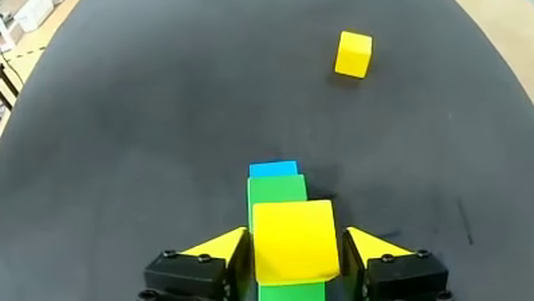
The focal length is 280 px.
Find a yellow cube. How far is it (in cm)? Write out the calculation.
Pixel: (356, 47)
Endpoints: (349, 74), (358, 33)
Span in pixels = √((358 - 349)² + (74 - 33)²) = 42 px
True span ≈ 4.1 cm
Depth = focal length · true span / span in pixels = 280 · 4.1 / 42 = 27.3 cm
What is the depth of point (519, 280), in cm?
16.0
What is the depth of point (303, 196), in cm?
13.7
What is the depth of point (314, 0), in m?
0.35
